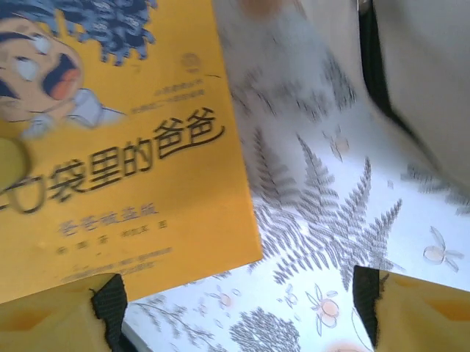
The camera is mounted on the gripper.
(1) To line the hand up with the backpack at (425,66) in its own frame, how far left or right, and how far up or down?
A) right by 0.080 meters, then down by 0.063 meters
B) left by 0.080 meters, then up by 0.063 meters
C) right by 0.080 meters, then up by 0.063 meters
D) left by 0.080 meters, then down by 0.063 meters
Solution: C) right by 0.080 meters, then up by 0.063 meters
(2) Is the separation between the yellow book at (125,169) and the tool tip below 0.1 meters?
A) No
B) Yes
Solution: B) Yes
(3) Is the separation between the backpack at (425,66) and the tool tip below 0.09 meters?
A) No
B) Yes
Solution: A) No
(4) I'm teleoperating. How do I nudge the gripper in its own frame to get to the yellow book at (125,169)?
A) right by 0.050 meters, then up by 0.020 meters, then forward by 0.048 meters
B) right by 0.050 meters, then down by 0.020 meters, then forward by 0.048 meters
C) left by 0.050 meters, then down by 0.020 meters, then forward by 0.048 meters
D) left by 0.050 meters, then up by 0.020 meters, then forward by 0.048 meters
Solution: D) left by 0.050 meters, then up by 0.020 meters, then forward by 0.048 meters
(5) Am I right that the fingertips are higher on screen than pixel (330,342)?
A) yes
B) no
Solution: A) yes
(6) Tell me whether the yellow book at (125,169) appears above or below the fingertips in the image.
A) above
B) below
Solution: A) above
